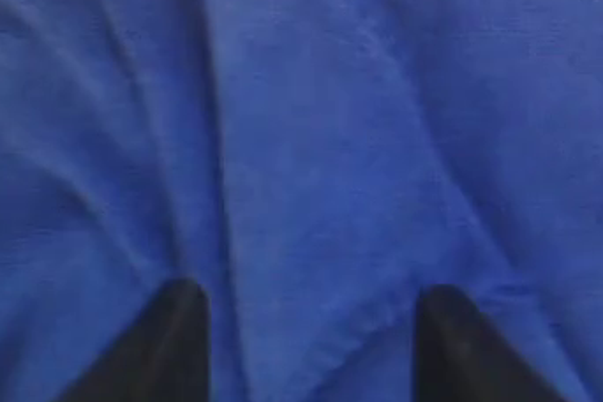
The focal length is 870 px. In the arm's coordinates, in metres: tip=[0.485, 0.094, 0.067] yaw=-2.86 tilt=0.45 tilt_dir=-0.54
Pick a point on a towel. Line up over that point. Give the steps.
Towel: pixel (591, 53)
Where the gripper would land: (380, 281)
Offset right in the image ≈ 0.037 m
Offset up in the image ≈ 0.045 m
Image right, in the arm's axes = (cos(yaw), sin(yaw)) = (cos(-2.86), sin(-2.86)) = (-0.961, -0.278)
Image up, in the arm's axes = (-sin(yaw), cos(yaw)) = (0.278, -0.961)
Move = offset right × image right + offset up × image up = 0.037 × (-0.961, -0.278) + 0.045 × (0.278, -0.961) = (-0.023, -0.054) m
Target = tip + move = (0.485, 0.094) + (-0.023, -0.054) = (0.462, 0.040) m
Distance to move = √((-0.023)² + (-0.054)²) = 0.059 m
Lined up before moving (within 0.02 m)? 0.059 ≥ 0.02, so no
